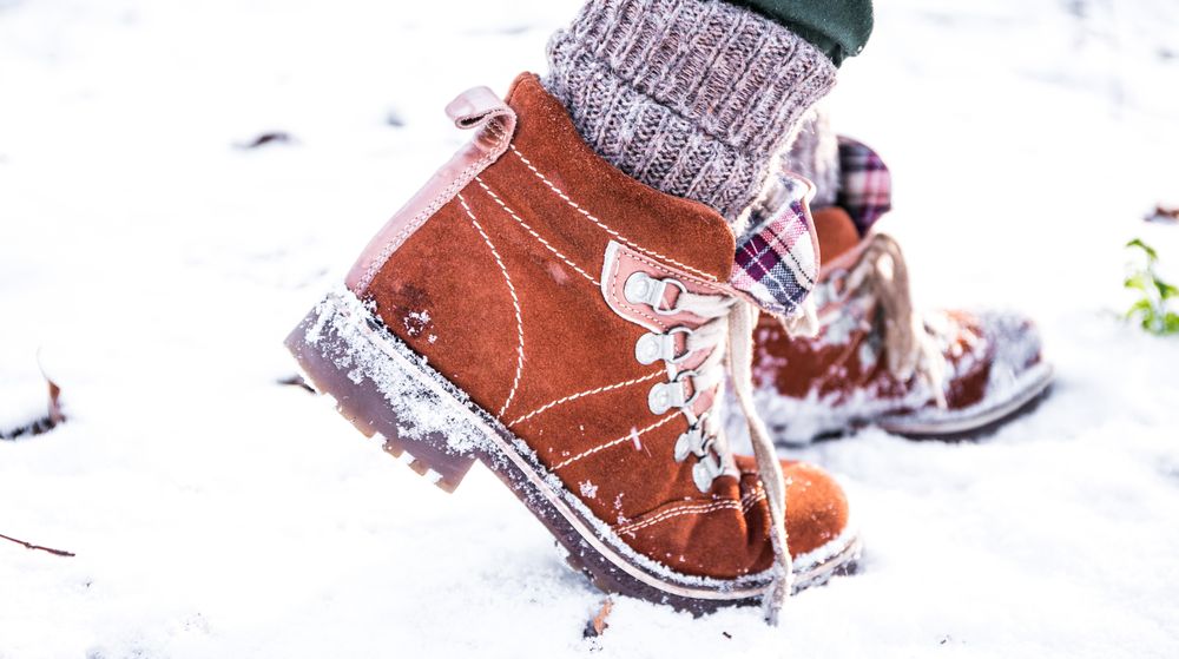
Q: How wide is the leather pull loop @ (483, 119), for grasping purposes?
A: 21 millimetres.
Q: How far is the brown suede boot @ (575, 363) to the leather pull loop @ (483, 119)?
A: 115 millimetres.
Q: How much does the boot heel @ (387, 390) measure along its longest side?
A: 99 millimetres.
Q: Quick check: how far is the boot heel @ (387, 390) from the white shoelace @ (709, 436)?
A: 158 millimetres.
